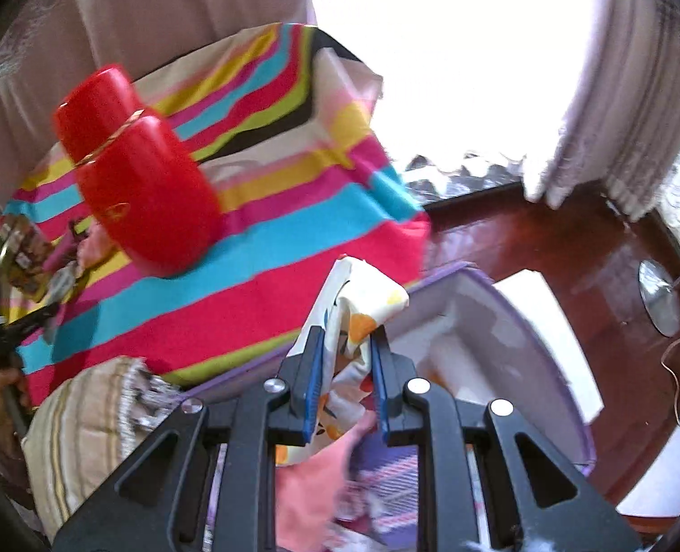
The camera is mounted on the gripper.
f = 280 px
please estimate depth for the purple-rimmed storage box seen at (524, 340)
I need it in cm. No need to be exact.
Answer: ~20 cm.
Estimate how far from the lens pixel (405, 286) is. I need it in cm. No need to be exact.
Answer: ~24 cm.
What's the depth of pixel (392, 61) in this frame? I need it in cm. No need to be exact.
Answer: ~54 cm.
From the camera's viewpoint, is pixel (232, 49) closer in than pixel (337, 468)? Reply YES or NO.
Answer: NO.
